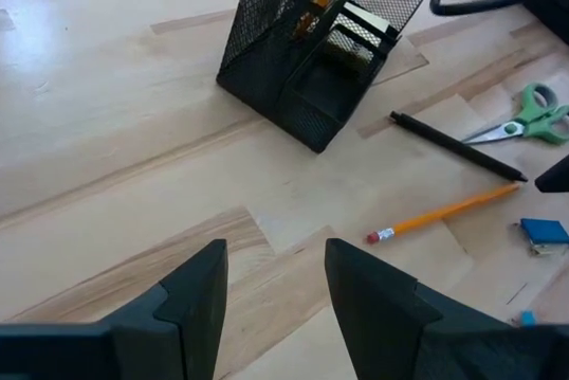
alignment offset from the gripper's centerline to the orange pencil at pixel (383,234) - right 3.6 in; down 2.4 in
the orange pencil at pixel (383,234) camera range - 10.0 in
